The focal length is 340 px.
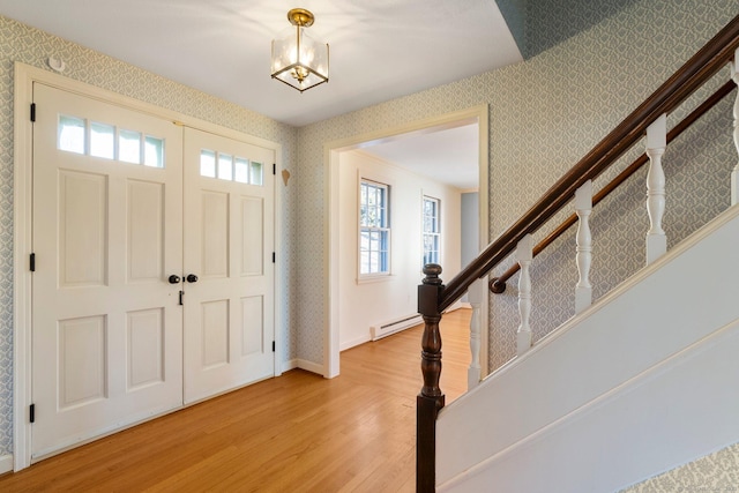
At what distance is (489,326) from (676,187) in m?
1.24

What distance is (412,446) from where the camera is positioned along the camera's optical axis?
209 cm

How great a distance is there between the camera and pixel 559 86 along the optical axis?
205 cm

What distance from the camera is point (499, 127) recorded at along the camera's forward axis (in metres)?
2.26

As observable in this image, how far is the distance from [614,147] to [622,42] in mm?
1259

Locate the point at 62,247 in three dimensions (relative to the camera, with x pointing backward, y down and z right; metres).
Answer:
(-2.01, 0.01, -1.83)

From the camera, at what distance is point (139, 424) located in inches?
91.1

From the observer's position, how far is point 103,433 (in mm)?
2166

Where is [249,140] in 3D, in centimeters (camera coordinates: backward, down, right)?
(-299, -94, -106)

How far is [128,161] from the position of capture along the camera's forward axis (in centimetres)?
228

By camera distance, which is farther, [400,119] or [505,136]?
[400,119]

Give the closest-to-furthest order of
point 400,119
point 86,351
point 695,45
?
1. point 695,45
2. point 86,351
3. point 400,119

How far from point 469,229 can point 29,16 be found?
660 cm

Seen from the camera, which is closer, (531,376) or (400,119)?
(531,376)

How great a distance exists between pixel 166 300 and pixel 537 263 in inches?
101

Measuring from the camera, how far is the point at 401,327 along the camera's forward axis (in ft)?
16.8

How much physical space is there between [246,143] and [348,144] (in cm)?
90

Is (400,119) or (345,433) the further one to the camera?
(400,119)

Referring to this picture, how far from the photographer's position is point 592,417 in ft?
3.57

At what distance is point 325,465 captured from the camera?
1.89m

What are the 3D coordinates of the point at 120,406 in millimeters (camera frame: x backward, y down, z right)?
(-2240, 1068, -1656)

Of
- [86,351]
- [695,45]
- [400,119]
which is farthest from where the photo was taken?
[400,119]

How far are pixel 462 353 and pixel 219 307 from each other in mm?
2645
